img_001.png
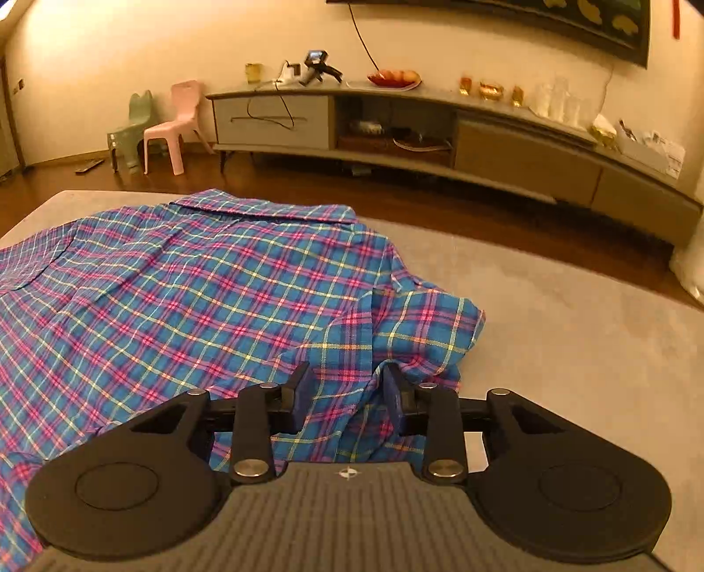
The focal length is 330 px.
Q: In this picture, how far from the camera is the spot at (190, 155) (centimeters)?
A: 176 cm.
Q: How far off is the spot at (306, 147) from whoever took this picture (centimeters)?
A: 123 cm.
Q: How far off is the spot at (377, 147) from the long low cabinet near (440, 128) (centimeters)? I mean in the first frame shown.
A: 28 cm.
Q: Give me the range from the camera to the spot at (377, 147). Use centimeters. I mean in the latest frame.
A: 118 cm.
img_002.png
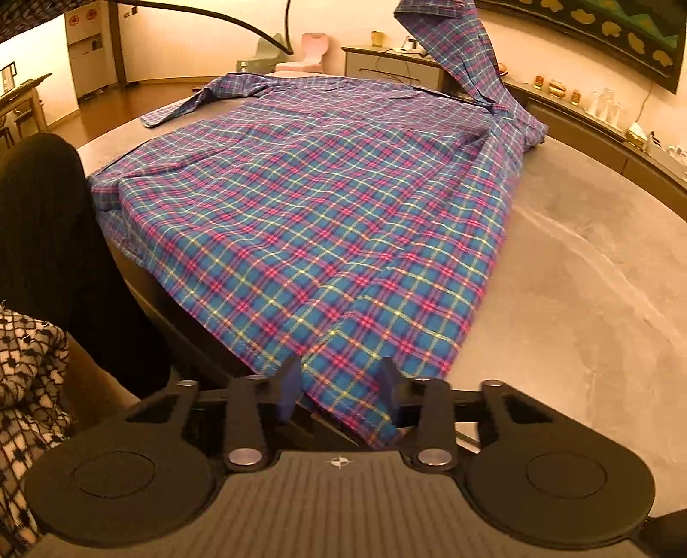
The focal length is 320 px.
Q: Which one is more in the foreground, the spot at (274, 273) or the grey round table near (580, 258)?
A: The spot at (274, 273).
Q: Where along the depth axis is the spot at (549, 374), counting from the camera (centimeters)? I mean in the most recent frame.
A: 18 cm.
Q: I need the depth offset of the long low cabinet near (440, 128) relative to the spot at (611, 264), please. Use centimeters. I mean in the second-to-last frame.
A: 21 cm.
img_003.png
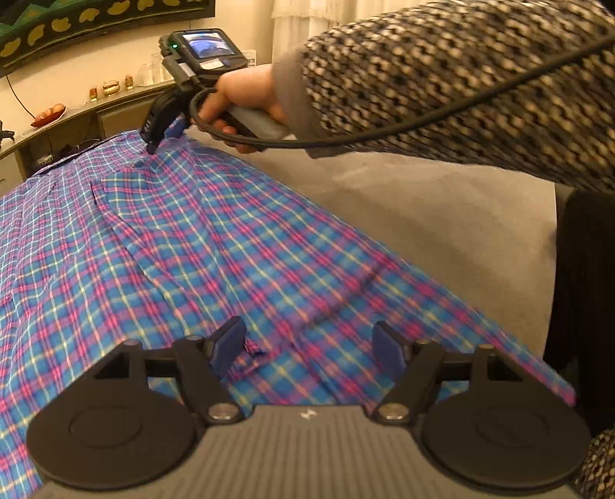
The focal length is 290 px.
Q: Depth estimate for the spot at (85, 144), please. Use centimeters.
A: 110 cm.
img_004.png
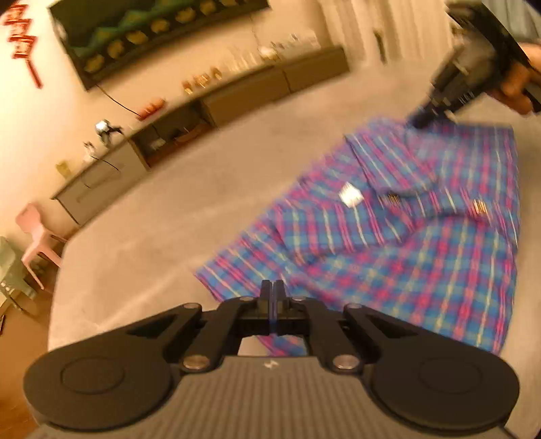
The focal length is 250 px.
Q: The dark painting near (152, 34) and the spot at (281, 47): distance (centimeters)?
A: 94 cm.
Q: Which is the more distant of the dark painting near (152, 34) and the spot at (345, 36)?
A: The spot at (345, 36).
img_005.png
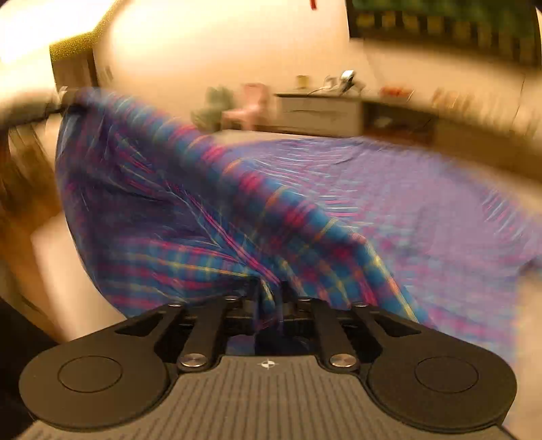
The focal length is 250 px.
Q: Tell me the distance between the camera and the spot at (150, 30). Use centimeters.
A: 222 cm.
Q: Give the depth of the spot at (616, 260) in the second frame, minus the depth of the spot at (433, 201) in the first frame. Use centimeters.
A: -97 cm.
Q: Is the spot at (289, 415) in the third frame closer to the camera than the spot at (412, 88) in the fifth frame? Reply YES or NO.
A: YES.
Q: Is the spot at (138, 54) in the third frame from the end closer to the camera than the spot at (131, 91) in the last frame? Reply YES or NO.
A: YES.
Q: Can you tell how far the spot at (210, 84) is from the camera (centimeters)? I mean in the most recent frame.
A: 231 cm.
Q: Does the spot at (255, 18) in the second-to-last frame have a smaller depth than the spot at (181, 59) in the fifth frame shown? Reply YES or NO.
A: YES.
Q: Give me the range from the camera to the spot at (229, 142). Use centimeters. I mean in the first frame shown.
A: 131 cm.
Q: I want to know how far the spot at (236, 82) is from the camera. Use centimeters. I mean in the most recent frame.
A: 214 cm.
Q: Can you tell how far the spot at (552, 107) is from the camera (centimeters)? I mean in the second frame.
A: 112 cm.
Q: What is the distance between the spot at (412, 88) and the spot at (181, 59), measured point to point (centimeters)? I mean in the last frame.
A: 242 cm.
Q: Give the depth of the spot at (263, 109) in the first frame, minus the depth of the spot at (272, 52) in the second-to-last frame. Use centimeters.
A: -33 cm.
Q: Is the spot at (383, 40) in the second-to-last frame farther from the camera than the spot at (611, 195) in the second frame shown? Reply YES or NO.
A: YES.
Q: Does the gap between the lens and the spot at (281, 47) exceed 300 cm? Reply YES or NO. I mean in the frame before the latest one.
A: NO.
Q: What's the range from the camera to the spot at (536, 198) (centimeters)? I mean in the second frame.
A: 34 cm.
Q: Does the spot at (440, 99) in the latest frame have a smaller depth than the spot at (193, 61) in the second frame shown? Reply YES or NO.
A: YES.
